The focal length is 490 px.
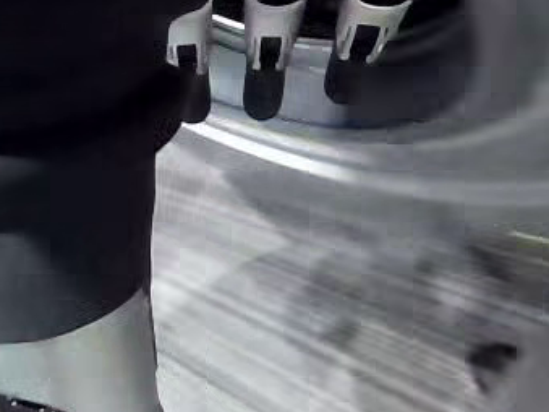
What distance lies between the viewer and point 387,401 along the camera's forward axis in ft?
1.955

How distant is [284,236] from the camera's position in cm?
70.1

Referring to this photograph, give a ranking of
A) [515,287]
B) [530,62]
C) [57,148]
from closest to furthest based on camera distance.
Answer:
[57,148] < [530,62] < [515,287]

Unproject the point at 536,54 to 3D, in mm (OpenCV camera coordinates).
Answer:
(98, -57, 206)

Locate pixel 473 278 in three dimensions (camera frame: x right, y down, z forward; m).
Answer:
(0.222, 0.083, 0.600)

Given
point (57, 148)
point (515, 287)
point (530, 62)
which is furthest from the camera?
point (515, 287)

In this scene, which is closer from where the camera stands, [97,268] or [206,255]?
[97,268]

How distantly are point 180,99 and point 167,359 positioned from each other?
2.362 ft

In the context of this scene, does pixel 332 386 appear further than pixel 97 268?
Yes

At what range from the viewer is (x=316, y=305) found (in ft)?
2.158

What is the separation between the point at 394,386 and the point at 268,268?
0.710ft

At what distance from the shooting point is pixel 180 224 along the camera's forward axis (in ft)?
2.553

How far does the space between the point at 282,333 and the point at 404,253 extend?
0.187m

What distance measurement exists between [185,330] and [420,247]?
350 mm

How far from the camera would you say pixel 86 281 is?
60 millimetres

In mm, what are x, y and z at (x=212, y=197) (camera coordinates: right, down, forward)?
(-97, -14, 766)

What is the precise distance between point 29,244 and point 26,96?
17 millimetres

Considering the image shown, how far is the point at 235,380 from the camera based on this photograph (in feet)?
2.206

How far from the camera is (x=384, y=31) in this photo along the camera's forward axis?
0.143 m

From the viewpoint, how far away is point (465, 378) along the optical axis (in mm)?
576

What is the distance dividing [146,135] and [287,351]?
0.631m

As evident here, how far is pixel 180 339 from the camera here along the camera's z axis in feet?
2.371
